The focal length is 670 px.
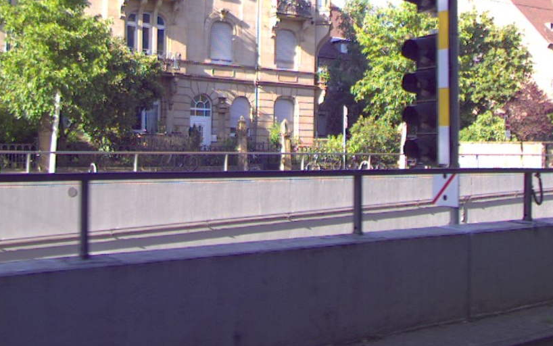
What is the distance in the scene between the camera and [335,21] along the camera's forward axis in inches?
2400

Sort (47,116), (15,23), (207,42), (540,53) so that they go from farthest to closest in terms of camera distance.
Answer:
(540,53) > (207,42) > (47,116) > (15,23)

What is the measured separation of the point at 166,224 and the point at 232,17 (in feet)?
81.8

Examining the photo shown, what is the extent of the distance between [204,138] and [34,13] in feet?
52.8

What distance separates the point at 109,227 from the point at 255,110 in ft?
83.5

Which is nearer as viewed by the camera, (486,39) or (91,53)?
(91,53)

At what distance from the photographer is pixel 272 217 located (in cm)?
1408

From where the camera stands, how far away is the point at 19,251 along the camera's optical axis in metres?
10.8

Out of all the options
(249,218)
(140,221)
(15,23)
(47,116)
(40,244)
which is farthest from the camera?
(47,116)

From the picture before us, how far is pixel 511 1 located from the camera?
6793 cm

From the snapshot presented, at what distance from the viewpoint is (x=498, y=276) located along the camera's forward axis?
18.0 feet

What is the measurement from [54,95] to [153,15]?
13.1 metres

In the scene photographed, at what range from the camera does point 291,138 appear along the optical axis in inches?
1408

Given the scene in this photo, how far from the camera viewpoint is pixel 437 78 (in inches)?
216

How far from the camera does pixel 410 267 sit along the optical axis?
5203 millimetres

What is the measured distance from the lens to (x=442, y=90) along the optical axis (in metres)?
5.50

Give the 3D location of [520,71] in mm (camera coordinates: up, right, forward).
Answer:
(7908, 19429, 54702)

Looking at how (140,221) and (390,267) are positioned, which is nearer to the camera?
(390,267)

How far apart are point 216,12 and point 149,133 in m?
8.20

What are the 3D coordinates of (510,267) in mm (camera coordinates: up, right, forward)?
(-735, 1882, 5608)

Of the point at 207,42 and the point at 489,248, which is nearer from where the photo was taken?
the point at 489,248

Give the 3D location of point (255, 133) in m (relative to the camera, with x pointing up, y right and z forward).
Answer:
(2.11, -1.24, 36.88)

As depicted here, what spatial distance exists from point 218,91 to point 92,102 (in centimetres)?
1239
